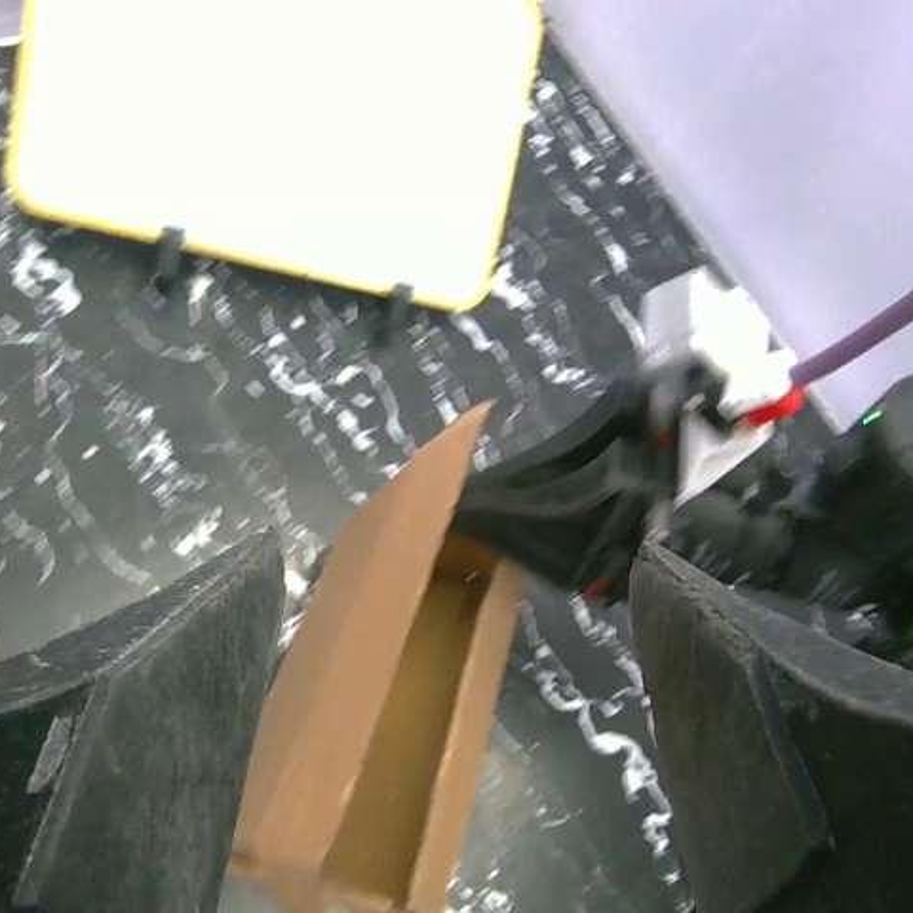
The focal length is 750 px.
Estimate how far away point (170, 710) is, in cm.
9.3
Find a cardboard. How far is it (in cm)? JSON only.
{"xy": [385, 619], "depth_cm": 27.7}
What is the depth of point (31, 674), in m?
0.08
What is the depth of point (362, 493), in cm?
46.8
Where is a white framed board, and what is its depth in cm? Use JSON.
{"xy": [333, 141], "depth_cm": 47.2}
